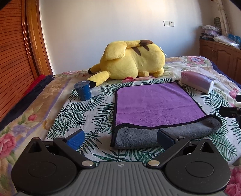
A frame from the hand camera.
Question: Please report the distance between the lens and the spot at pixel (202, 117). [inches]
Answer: 10

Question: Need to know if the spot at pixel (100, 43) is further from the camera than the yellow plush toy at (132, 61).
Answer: yes

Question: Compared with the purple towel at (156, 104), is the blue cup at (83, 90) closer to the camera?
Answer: no

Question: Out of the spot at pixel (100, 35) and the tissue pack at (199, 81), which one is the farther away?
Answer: spot at pixel (100, 35)

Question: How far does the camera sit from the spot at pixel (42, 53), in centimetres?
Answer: 125

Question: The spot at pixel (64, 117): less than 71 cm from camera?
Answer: yes

